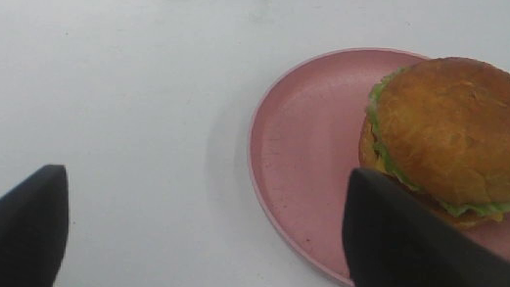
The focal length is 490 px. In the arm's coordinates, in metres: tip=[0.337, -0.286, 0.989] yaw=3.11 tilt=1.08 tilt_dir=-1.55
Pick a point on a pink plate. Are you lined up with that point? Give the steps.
Pink plate: pixel (307, 141)
Spot straight below the gripper: below the picture
Error right in the picture ≈ 0.064 m
Error up in the picture ≈ 0.163 m
Picture right, in the arm's axes = (cos(yaw), sin(yaw)) = (cos(3.11), sin(3.11)) = (-1.000, 0.032)
Picture up, in the arm's axes = (-sin(yaw), cos(yaw)) = (-0.032, -1.000)
Move = error right × picture right + error up × picture up = 0.064 × (-1.000, 0.032) + 0.163 × (-0.032, -1.000) = (-0.069, -0.161) m
Target = tip + move = (0.337, -0.286) + (-0.069, -0.161) = (0.268, -0.447) m
Length of the move = √((-0.069)² + (-0.161)²) = 0.175 m
Lined up (within 0.02 m)? 0.175 ≥ 0.02, so no
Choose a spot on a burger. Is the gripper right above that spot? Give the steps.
Burger: pixel (449, 136)
Spot straight below the gripper: below the picture
Error right in the picture ≈ 0.131 m
Error up in the picture ≈ 0.105 m
Picture right, in the arm's axes = (cos(yaw), sin(yaw)) = (cos(3.11), sin(3.11)) = (-1.000, 0.032)
Picture up, in the arm's axes = (-sin(yaw), cos(yaw)) = (-0.032, -1.000)
Move = error right × picture right + error up × picture up = 0.131 × (-1.000, 0.032) + 0.105 × (-0.032, -1.000) = (-0.134, -0.101) m
Target = tip + move = (0.337, -0.286) + (-0.134, -0.101) = (0.203, -0.387) m
Length of the move = √((-0.134)² + (-0.101)²) = 0.168 m
Lined up (within 0.02 m)? 0.168 ≥ 0.02, so no
